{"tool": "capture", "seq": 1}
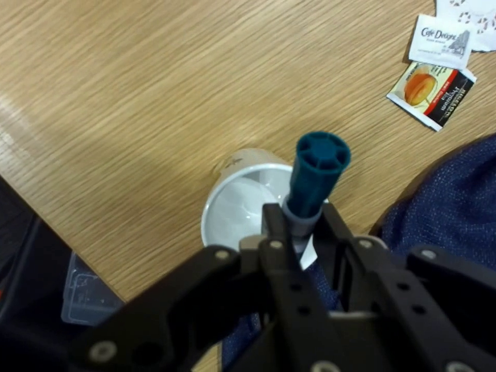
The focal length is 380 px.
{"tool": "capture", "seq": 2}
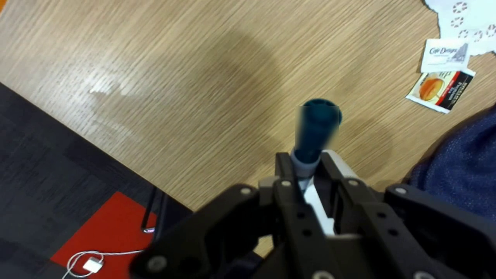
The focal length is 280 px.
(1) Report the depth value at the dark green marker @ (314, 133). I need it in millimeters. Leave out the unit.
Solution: 143
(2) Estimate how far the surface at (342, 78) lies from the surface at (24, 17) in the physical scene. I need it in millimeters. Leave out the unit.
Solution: 347
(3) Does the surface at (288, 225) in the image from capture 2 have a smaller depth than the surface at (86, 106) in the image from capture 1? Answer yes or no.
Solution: Yes
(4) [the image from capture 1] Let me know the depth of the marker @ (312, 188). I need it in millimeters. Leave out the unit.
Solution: 135
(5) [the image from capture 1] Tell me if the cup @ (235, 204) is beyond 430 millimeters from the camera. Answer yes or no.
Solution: No
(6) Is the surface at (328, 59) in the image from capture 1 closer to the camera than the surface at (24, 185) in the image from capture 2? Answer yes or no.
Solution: Yes
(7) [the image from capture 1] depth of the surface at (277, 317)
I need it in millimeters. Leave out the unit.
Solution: 89
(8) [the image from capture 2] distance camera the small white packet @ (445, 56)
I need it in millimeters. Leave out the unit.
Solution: 327
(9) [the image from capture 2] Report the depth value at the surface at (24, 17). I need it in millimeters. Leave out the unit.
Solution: 291
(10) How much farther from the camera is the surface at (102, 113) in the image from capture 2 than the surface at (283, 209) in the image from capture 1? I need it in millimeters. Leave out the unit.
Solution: 185
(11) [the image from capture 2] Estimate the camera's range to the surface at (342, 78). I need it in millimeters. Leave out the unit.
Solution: 338
